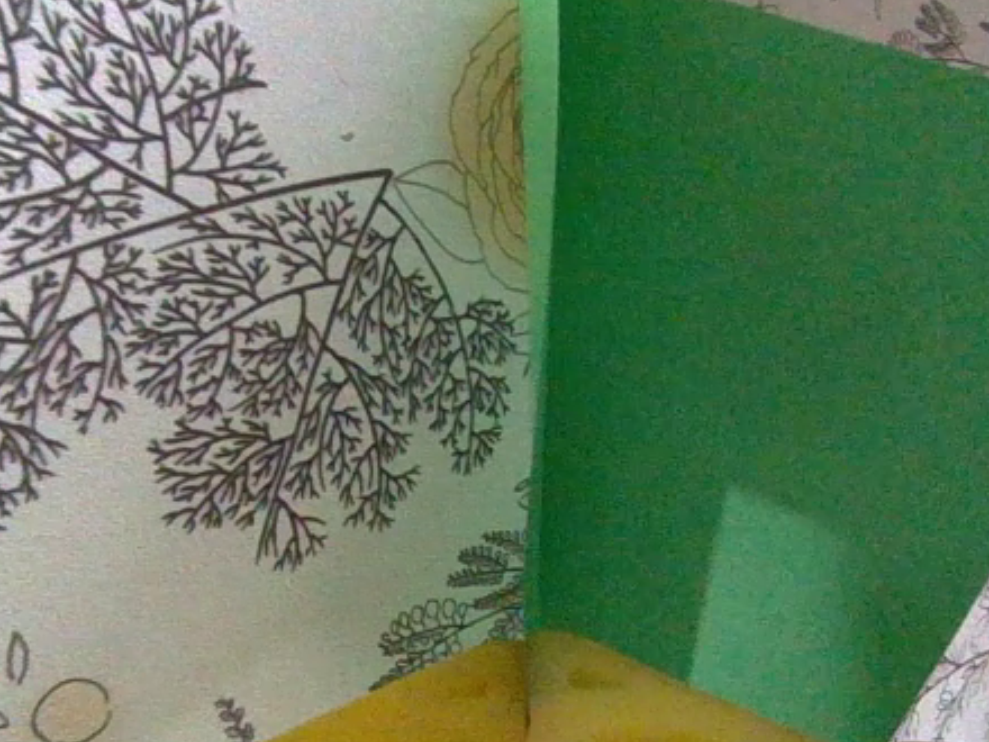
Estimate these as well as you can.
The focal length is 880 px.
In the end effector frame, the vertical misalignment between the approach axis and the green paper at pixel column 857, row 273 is 0.034 metres up.
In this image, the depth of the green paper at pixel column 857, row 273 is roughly 0.110 metres.
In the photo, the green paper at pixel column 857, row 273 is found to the right of the gripper.
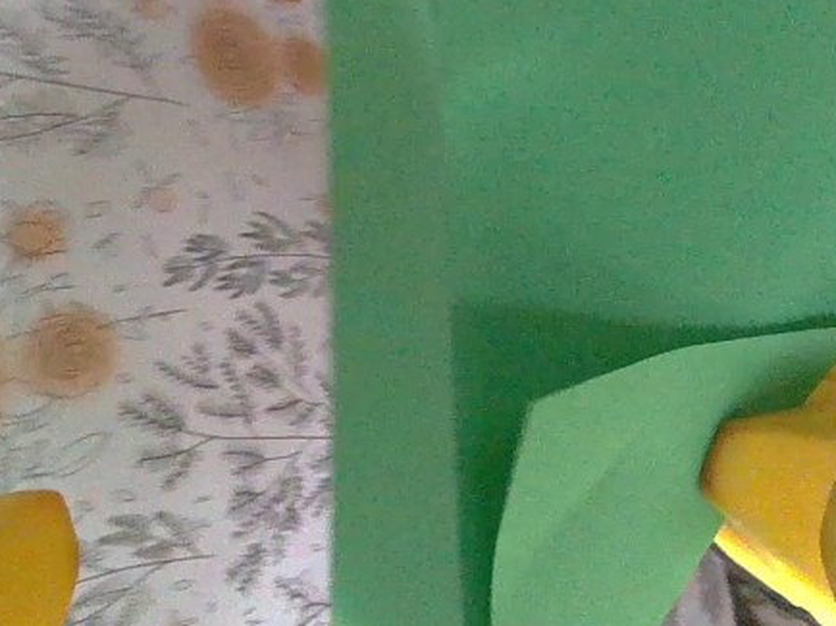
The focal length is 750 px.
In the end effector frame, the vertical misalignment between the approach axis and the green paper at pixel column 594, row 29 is 0.048 metres up.
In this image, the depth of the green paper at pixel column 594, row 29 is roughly 0.133 metres.
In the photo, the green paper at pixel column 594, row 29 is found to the right of the gripper.
